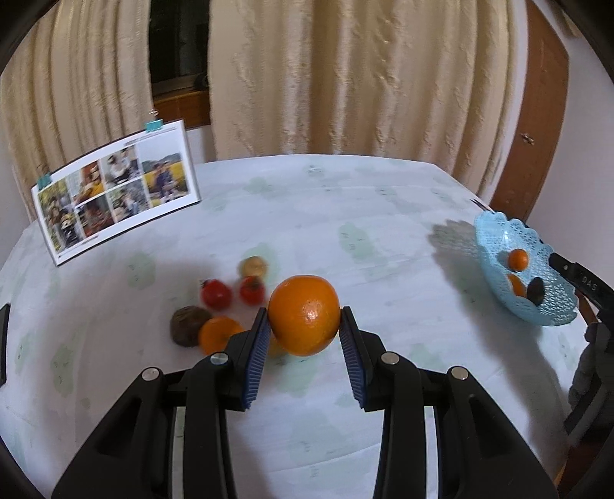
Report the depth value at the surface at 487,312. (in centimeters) 21.4cm
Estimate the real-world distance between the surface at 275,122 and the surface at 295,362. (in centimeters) 58.4cm
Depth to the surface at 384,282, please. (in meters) 0.248m
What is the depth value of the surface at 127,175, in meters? 0.269m
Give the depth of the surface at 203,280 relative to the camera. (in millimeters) 238mm
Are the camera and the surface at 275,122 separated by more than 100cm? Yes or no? no
